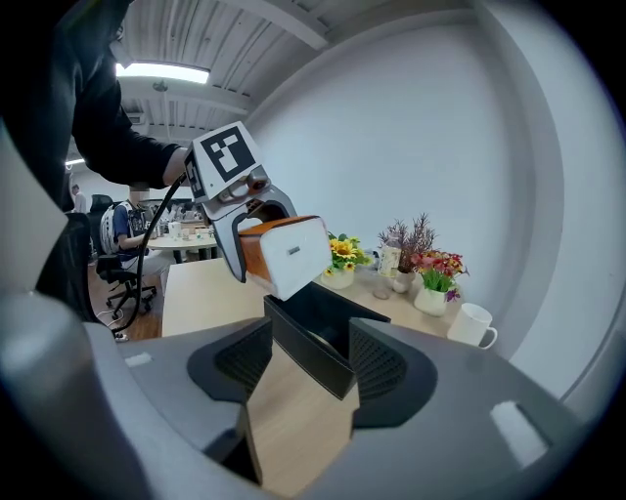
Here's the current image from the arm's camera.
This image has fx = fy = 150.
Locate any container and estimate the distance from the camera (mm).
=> 323,336, 290 mm
